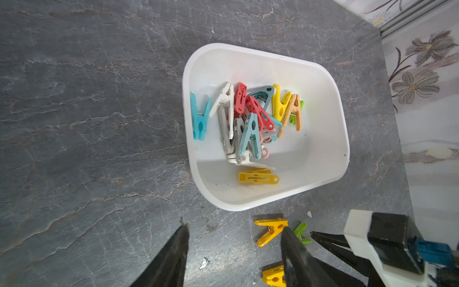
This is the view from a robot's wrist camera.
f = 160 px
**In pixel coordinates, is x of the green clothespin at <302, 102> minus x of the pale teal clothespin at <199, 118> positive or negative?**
Positive.

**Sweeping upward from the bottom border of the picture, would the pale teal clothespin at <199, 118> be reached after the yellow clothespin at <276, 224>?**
Yes.

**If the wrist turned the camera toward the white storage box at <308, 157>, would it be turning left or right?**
Right.

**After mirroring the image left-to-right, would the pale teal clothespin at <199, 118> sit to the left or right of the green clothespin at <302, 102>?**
Right.

